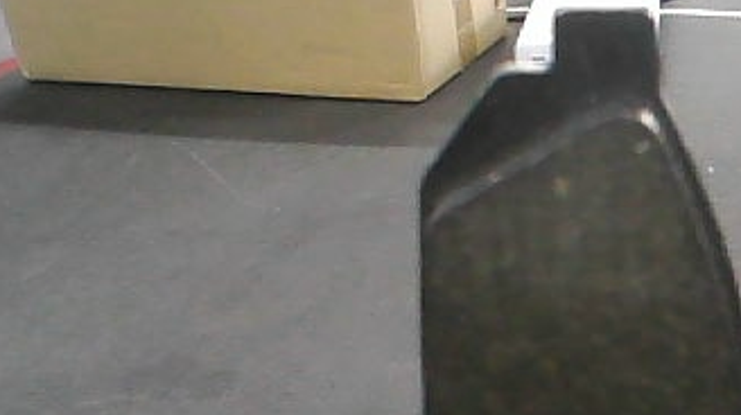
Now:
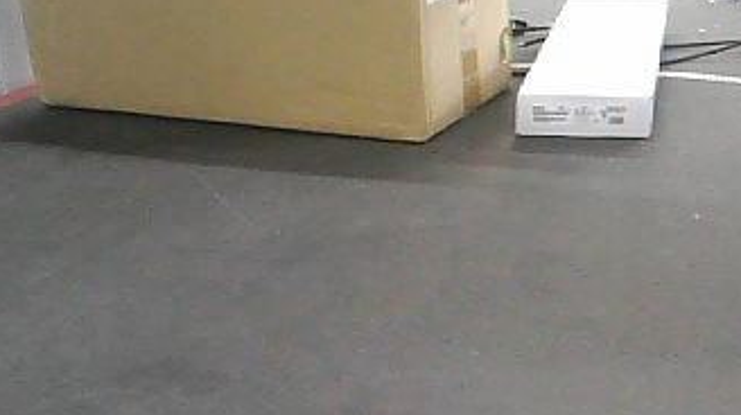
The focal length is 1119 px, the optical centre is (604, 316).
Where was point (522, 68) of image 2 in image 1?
[519, 13]
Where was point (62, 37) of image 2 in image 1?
[39, 8]
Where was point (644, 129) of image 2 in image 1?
hidden
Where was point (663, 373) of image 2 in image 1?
hidden
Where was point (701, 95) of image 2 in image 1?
[706, 33]
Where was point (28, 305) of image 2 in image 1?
[25, 305]
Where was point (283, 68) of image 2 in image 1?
[271, 31]
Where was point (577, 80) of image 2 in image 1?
hidden
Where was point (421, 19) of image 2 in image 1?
out of view
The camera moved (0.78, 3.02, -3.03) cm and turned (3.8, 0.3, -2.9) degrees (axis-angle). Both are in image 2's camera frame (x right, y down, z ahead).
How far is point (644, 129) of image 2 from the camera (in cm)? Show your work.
Same point in image 1: hidden, so can't triangulate
Estimated depth ≈ 114.2 cm
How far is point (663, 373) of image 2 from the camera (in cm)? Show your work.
Same point in image 1: hidden, so can't triangulate
Estimated depth ≈ 68.9 cm
